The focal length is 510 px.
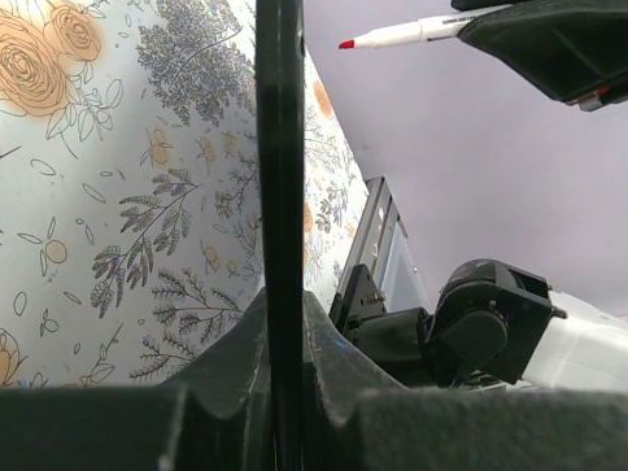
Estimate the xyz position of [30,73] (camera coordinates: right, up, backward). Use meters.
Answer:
(-0.114, 0.065, -0.198)

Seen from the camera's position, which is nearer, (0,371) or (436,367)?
(0,371)

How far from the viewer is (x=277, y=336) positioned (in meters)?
0.082

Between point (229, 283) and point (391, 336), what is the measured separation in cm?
15.3

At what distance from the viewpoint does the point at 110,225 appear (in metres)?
0.217

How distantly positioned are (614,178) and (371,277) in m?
0.325

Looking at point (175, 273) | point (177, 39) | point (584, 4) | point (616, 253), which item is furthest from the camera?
point (616, 253)

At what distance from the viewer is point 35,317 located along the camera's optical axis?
0.173 meters

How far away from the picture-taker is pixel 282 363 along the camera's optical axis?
84 millimetres

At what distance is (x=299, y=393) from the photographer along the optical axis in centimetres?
8.7

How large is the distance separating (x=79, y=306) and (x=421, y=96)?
487mm

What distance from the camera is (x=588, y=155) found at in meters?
0.590

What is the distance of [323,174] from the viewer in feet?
1.561

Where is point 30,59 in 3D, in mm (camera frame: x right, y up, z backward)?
(-115, 72, -200)

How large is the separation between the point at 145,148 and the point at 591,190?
54.8cm

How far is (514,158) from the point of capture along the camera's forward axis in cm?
61.0

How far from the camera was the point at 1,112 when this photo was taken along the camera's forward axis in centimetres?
18.2

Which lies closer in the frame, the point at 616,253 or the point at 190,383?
the point at 190,383

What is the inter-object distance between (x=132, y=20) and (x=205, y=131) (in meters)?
0.072

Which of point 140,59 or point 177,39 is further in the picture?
point 177,39

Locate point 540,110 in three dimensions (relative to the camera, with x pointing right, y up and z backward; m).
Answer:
(0.251, 0.138, -0.572)

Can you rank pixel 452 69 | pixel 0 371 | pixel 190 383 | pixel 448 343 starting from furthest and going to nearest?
1. pixel 452 69
2. pixel 448 343
3. pixel 0 371
4. pixel 190 383

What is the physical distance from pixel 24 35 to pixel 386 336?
299 millimetres
